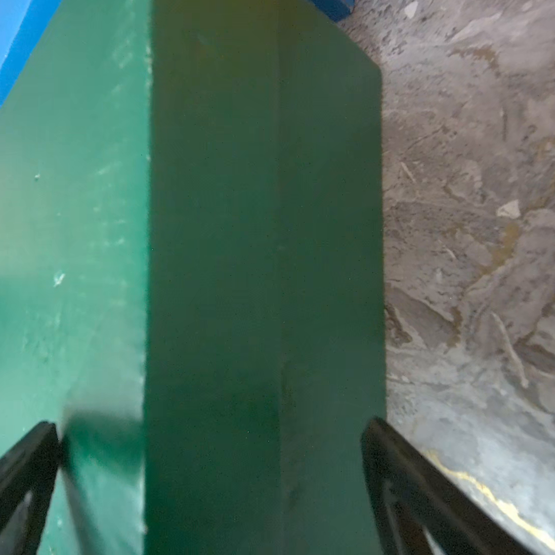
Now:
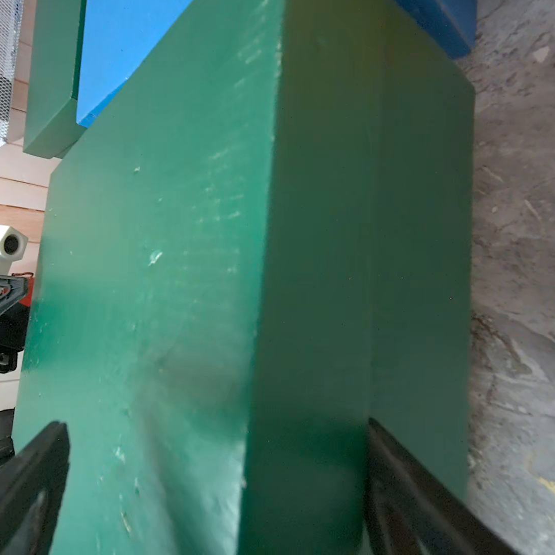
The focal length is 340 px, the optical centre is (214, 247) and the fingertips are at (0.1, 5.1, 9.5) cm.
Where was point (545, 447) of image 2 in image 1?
[425, 416]
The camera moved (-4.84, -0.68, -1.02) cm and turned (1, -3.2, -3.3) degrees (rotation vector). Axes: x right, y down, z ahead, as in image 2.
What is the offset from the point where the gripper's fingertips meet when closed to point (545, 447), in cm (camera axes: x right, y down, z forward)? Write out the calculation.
Same point in image 1: (425, 416)
Lens distortion: small
Corrected for the turn = (425, 416) rotated by (-1, 3.2, 3.3) degrees = (444, 443)
Disparity in x = 444 - 545 = -101 px
Pixels from centre = 444 - 214 = 230 px
Depth = (focal length * move right - pixels from centre * move ahead) / disparity = (340 * (-4.84) - 230 * (-1.02)) / (-101) = (-1645.6 - (-234.6)) / (-101) = -1411 / (-101) = 14.0 cm
Right of the camera: about 13.7 cm
Down from the camera: about 7.7 cm
From the fingertips = (right, down, depth) - fingertips = (13.7, 7.7, 14.0) - (0.1, 5.1, 9.5) = (13.6, 2.6, 4.5) cm
Is that point where the fingertips would close? no
